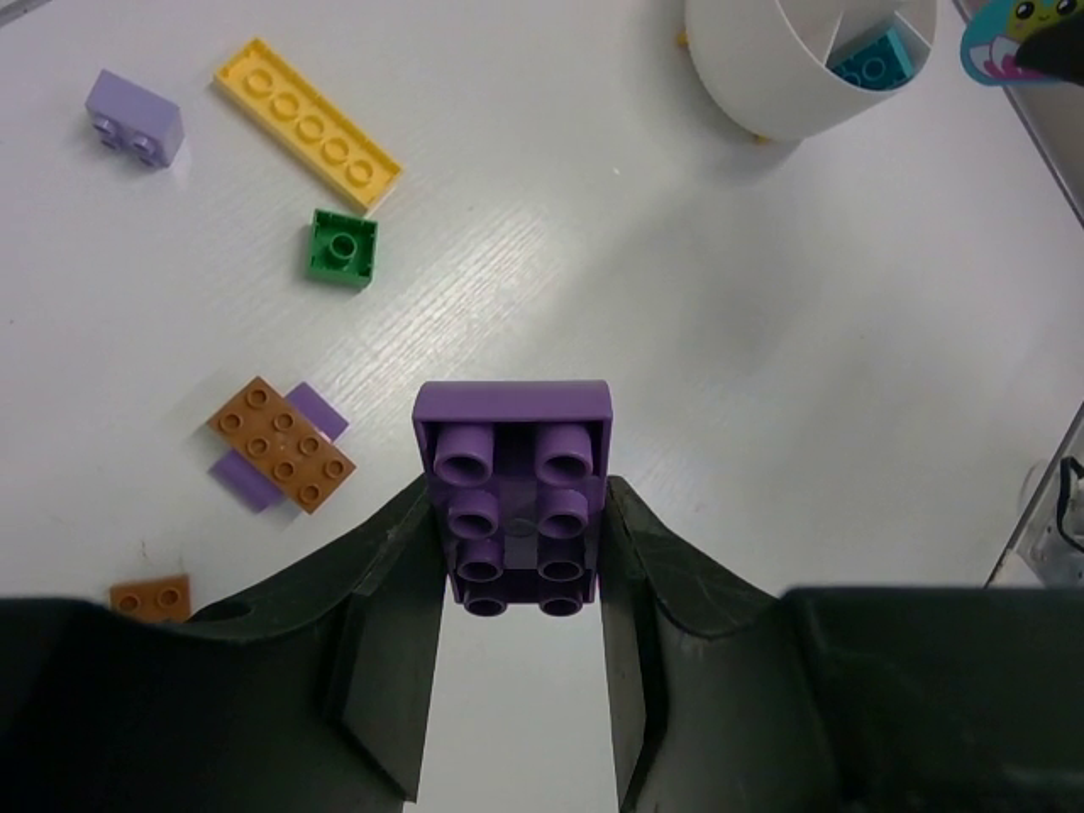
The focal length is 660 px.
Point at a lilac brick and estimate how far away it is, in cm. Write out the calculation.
Pixel: (514, 449)
Endpoints: (431, 498), (603, 498)
Size in pixels = 603 - 431 = 172 px
Physical size ≈ 3.0 cm
Depth = focal length * physical size / size in pixels = 660 * 3.0 / 172 = 11.5 cm
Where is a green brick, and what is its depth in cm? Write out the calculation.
Pixel: (344, 241)
Endpoints: (336, 281), (347, 216)
Size in pixels = sqrt((347 - 336)^2 + (281 - 216)^2) = 66 px
Physical size ≈ 3.5 cm
Depth = focal length * physical size / size in pixels = 660 * 3.5 / 66 = 35.0 cm
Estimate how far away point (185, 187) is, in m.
0.322
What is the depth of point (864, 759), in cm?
3.1
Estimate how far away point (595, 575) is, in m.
0.133
